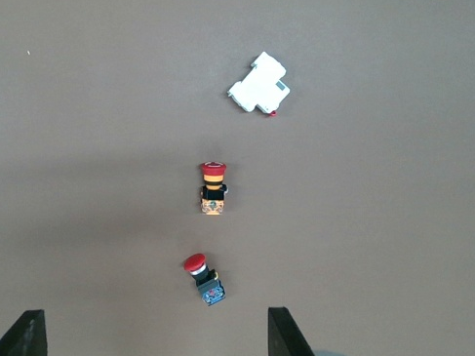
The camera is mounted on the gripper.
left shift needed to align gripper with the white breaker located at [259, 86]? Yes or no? No.
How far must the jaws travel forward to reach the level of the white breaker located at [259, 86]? 0.382 meters.
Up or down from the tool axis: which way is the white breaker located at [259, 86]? Up.
